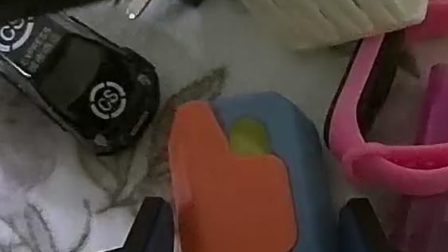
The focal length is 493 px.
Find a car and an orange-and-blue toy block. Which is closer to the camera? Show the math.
Car: at (75, 76), depth ≈ 14.5 cm
Orange-and-blue toy block: at (251, 222), depth ≈ 11.9 cm
Depths: 11.9 < 14.5
Closer: orange-and-blue toy block
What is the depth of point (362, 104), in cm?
12.6
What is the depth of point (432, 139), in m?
0.129
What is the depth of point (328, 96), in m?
0.148
